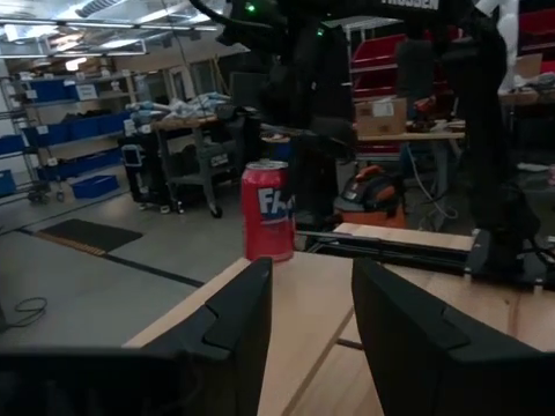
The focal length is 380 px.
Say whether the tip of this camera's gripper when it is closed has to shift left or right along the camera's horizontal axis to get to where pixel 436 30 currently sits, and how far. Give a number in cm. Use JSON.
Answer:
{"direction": "right", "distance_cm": 22.0}

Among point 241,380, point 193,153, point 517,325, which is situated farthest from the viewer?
point 193,153

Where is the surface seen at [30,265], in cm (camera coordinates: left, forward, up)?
(214.8, 325.0, -49.9)

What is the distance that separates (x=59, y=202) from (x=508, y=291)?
5.69m

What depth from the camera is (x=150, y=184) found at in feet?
13.61

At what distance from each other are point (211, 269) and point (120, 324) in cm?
72.8

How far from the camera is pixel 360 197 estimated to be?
95.89 inches

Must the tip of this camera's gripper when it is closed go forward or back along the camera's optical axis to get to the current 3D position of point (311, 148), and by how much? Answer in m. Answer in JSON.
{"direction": "forward", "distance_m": 0.297}

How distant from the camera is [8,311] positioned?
252.2 centimetres

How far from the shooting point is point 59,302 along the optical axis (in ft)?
8.39

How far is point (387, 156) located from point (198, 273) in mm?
2002

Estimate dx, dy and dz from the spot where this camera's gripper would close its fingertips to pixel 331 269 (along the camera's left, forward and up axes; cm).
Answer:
(-5.8, 37.4, -6.0)

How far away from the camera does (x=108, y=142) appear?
549.2 centimetres

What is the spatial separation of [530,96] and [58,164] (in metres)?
5.37

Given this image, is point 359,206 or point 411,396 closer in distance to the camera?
point 411,396

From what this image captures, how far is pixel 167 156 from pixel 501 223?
363.5cm

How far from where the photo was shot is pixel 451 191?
134.80 inches

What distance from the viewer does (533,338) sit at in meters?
0.52

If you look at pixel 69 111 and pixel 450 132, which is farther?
pixel 69 111

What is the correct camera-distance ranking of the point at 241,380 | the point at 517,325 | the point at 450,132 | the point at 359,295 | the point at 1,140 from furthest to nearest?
the point at 1,140, the point at 450,132, the point at 517,325, the point at 359,295, the point at 241,380

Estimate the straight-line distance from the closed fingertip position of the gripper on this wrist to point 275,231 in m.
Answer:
0.34

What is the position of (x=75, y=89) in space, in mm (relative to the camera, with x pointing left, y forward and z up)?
(2861, 5318, 1682)

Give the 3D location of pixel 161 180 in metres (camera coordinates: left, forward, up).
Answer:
(1.263, 4.091, 0.295)

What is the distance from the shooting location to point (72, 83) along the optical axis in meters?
5.29

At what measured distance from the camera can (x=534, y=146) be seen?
10.241ft

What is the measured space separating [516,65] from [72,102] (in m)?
5.37

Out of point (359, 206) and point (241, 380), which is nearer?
point (241, 380)
